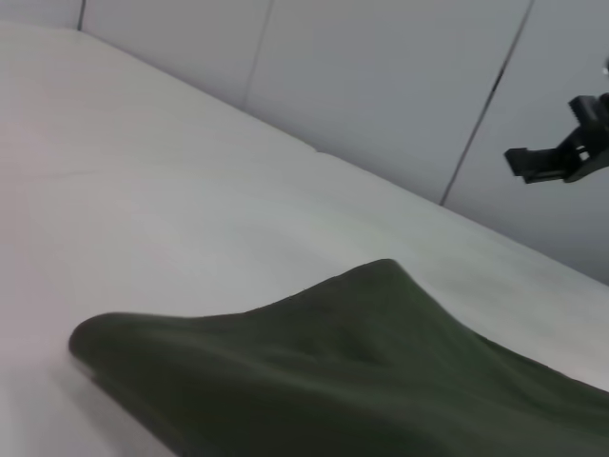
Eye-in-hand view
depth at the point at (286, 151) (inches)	33
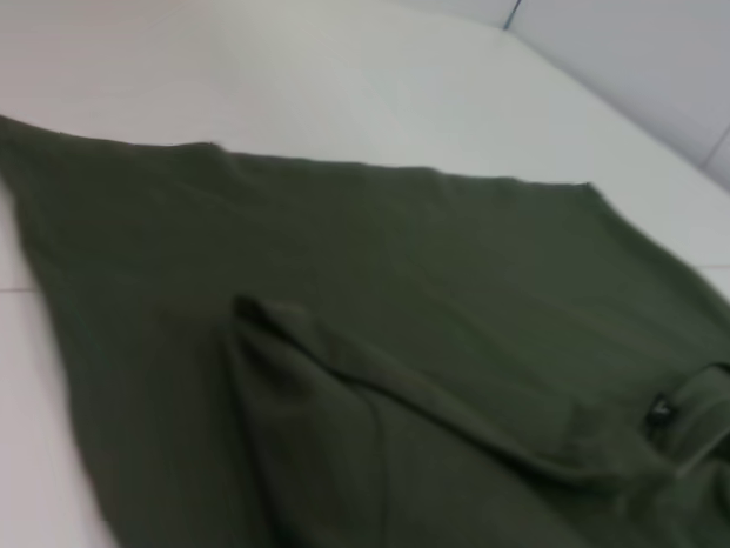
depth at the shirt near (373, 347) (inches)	15
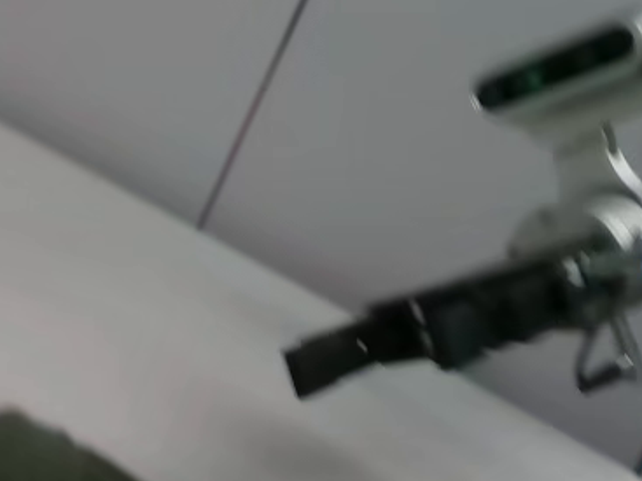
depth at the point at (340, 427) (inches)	24
